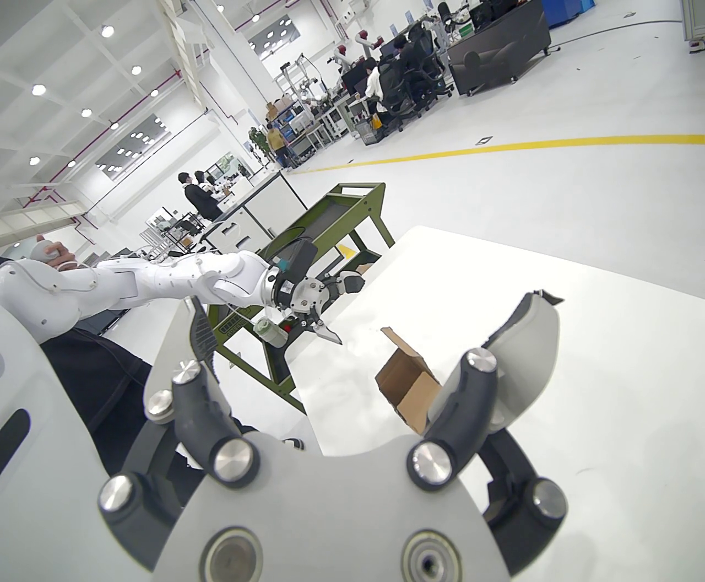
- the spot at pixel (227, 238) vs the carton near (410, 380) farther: the spot at pixel (227, 238)
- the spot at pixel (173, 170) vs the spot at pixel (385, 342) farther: the spot at pixel (173, 170)
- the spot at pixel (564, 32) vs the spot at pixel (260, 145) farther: the spot at pixel (260, 145)
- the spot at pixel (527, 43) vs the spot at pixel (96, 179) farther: the spot at pixel (96, 179)
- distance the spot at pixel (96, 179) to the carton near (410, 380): 7.5 m
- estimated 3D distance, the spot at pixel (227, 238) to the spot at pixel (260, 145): 5.0 m
